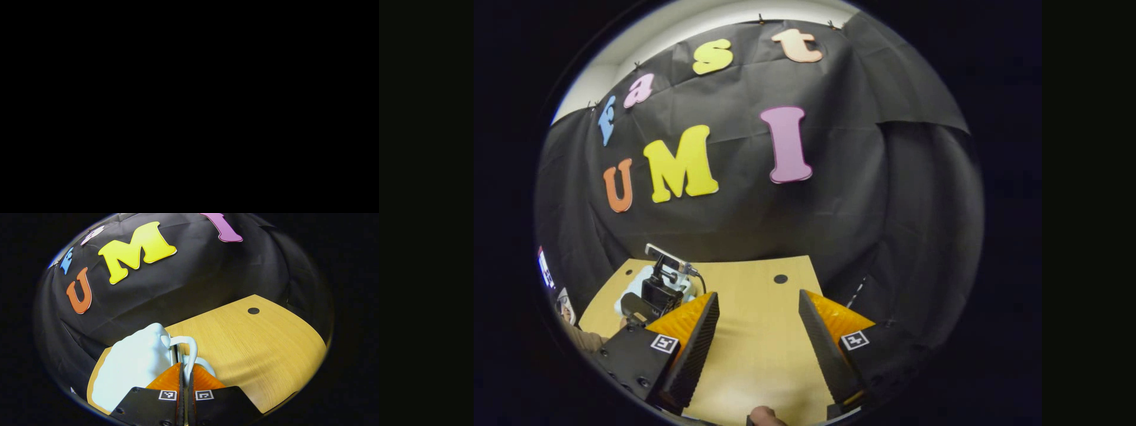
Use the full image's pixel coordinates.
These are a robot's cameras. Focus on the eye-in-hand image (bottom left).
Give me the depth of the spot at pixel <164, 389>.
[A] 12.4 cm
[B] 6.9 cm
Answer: [B] 6.9 cm
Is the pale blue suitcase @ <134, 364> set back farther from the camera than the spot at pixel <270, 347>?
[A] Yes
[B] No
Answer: [B] No
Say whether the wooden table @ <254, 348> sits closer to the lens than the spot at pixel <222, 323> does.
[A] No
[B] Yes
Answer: [B] Yes
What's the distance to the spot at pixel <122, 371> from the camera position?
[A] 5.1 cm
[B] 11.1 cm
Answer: [B] 11.1 cm
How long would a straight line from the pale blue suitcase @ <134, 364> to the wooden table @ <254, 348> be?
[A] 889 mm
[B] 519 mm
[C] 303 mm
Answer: [C] 303 mm
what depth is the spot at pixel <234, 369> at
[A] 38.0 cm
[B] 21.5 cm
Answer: [B] 21.5 cm
